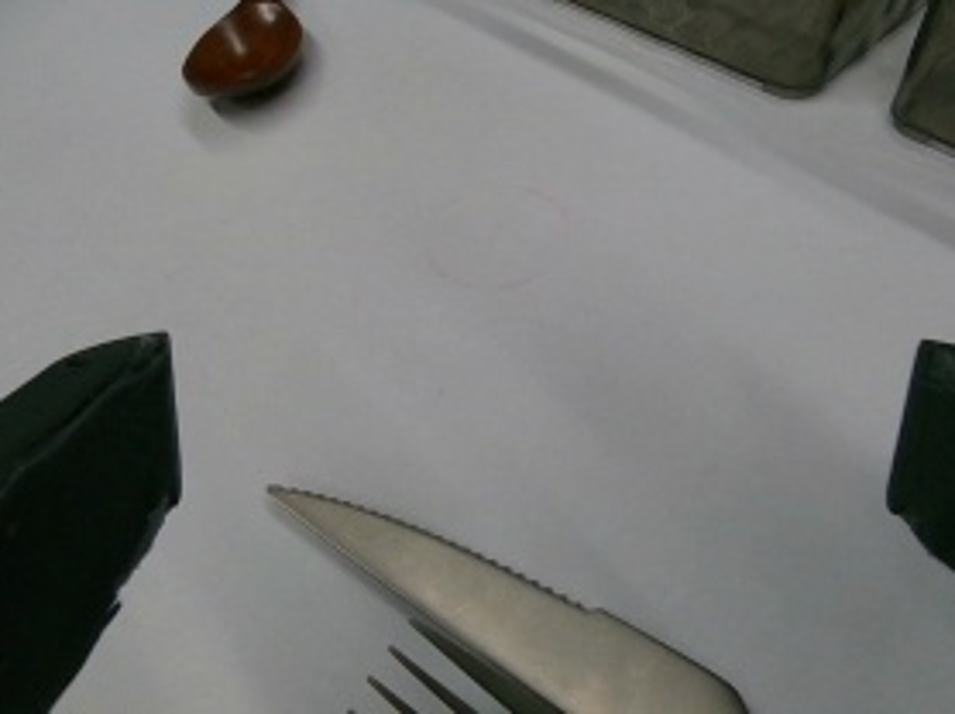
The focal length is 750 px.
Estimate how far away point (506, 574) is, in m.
0.143
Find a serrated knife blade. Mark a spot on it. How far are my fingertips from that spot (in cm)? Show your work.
Where the fingertips would meet: pixel (515, 345), depth ≈ 11.2 cm
Serrated knife blade: pixel (592, 664), depth ≈ 13.1 cm
Forward = object depth − fingertip depth = 13.1 − 11.2 = 1.9 cm
Right of the fingertips ≈ 1.5 cm
Down from the fingertips ≈ 5.7 cm
Straight-line distance = √(forward² + right² + down²) = √(1.9² + 1.5² + 5.7²) = 6.2 cm
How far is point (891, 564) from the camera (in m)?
0.136
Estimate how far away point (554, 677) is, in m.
0.130
